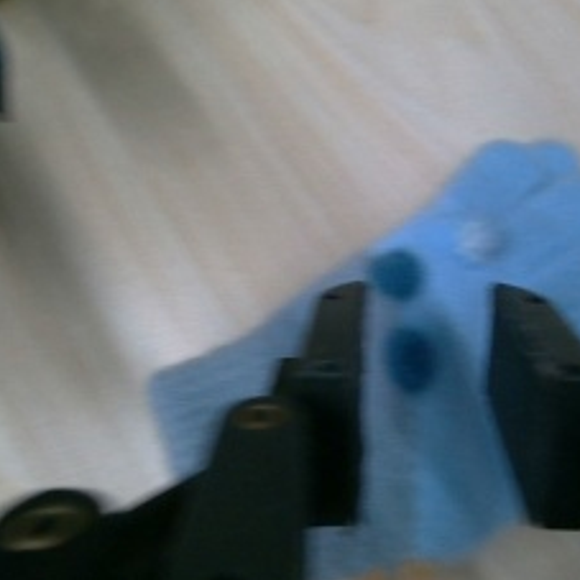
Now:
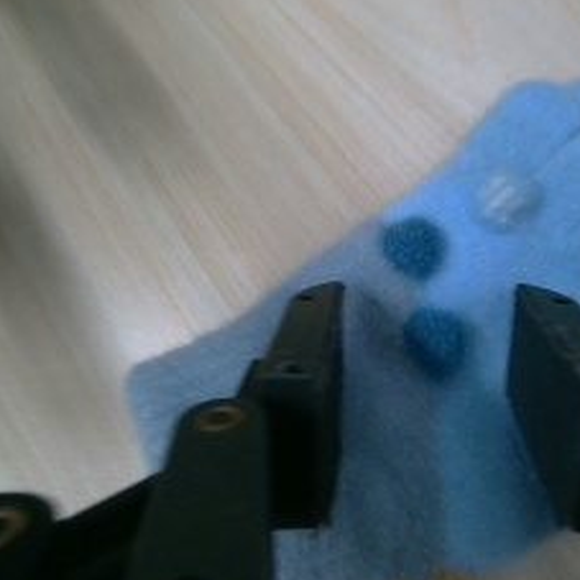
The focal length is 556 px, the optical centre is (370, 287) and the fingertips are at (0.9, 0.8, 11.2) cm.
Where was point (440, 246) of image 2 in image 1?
[422, 276]
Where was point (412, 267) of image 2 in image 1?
[398, 291]
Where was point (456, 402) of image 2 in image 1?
[427, 415]
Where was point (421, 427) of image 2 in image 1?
[398, 434]
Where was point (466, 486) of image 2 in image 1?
[431, 486]
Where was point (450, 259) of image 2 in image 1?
[431, 287]
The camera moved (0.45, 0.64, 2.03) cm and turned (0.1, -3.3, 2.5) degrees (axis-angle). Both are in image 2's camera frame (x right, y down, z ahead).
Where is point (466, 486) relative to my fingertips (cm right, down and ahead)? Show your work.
In image 1: (431, 486)
Lens distortion: small
Without the rotation = (431, 486) rotated by (-0.1, 3.3, -2.5) degrees = (472, 485)
Disparity in x = 472 - 466 = 6 px, too small to triangulate
Depth by eye ≈ 9.0 cm
Right of the camera = (x - centre x) · depth / focal length = (466 - 370) · 9.0 / 556 = 1.6 cm
Down from the camera = (y - centre y) · depth / focal length = (486 - 287) · 9.0 / 556 = 3.2 cm
From the fingertips = (right, down, depth) - fingertips = (1.6, 3.2, 9.0) - (0.9, 0.8, 11.2) = (0.7, 2.4, -2.2) cm
Would the fingertips close on that exact spot? maybe
